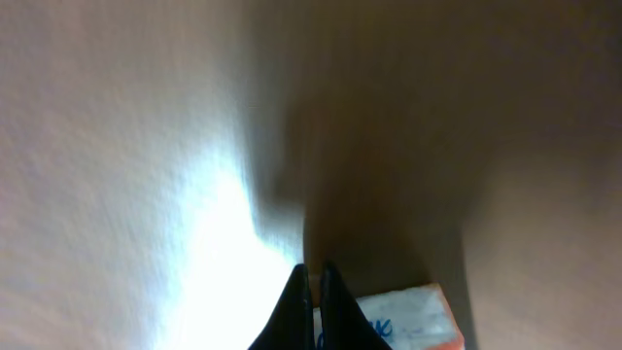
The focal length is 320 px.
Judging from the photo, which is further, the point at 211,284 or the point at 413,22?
the point at 211,284

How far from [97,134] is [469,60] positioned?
11.0cm

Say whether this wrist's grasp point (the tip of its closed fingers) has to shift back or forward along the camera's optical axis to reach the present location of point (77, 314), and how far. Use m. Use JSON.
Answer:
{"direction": "forward", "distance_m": 0.021}

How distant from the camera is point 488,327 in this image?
10.7cm

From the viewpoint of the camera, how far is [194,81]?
0.09 meters

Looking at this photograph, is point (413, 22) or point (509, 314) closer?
point (413, 22)

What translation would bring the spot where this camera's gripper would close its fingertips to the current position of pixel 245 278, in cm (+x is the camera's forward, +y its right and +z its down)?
(1.2, -2.1, 0.1)

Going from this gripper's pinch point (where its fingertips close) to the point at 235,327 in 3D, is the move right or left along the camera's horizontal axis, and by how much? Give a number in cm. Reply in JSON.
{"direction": "left", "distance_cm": 2.6}

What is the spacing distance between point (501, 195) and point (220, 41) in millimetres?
93

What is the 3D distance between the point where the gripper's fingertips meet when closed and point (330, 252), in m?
0.01

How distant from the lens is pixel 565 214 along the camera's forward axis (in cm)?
9.5

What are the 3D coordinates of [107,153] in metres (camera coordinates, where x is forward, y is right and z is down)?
(0.097, -0.062, -0.006)

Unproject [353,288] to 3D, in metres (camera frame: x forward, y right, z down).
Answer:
(0.105, 0.015, 0.038)

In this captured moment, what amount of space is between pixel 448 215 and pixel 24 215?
0.457 feet

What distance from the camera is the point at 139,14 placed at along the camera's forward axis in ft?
0.28

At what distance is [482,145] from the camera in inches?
3.57

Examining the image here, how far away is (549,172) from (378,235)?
0.174ft

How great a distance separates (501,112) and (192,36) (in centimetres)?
8.8

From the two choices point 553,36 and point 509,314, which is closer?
point 553,36

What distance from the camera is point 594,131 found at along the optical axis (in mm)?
88

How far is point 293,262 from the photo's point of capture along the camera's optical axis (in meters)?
0.10

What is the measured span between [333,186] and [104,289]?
91 millimetres

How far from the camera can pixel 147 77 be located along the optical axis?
90 millimetres

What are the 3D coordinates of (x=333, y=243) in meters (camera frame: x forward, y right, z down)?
(0.101, 0.008, 0.022)

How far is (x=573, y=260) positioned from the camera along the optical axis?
9.9cm
